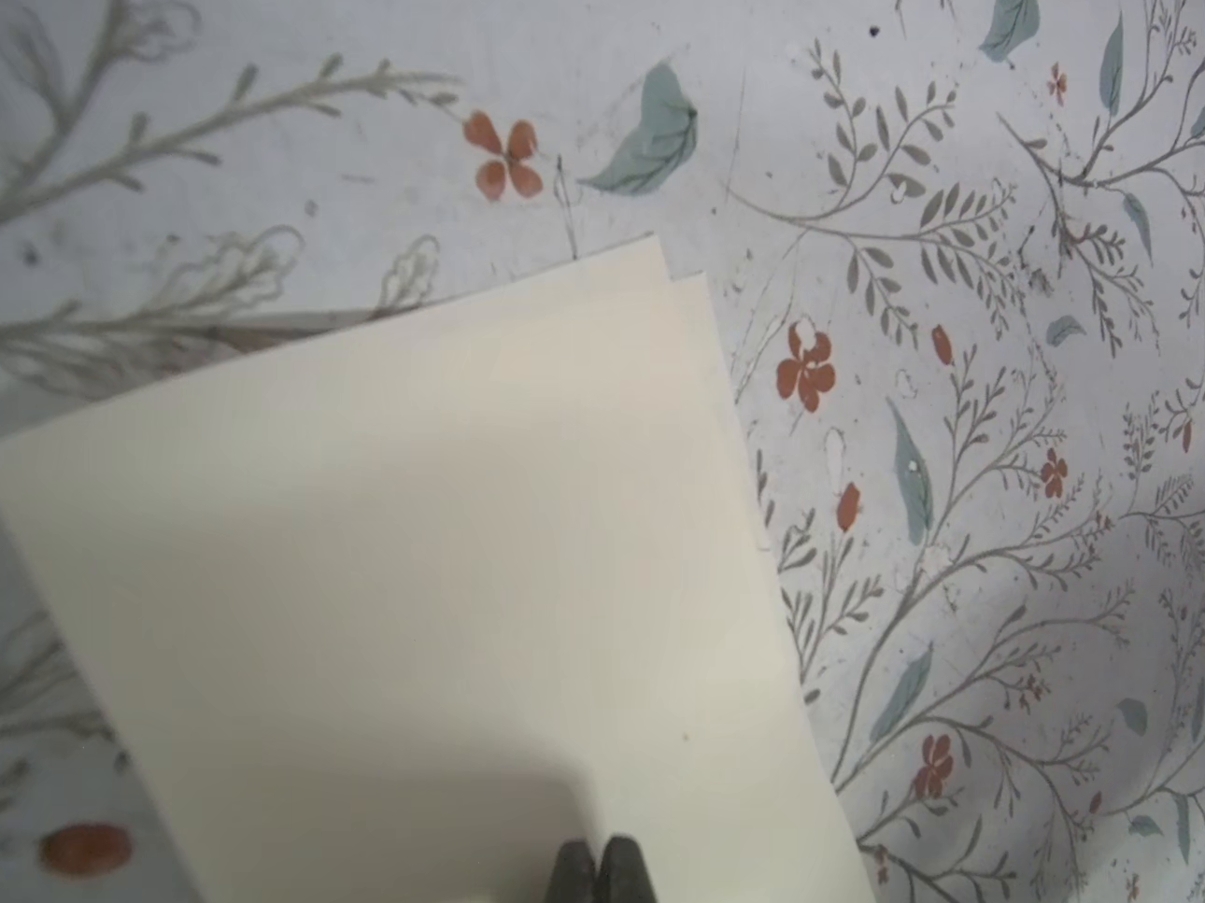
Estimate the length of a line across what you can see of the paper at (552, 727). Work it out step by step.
Physical span ≈ 10.1 cm
Opposite edges: (176, 839), (790, 658)
Span in pixels = √((790 − 176)² + (839 − 658)²) = 640 px
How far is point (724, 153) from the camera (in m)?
0.11
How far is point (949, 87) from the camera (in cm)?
15.0
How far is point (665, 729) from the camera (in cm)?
10.8
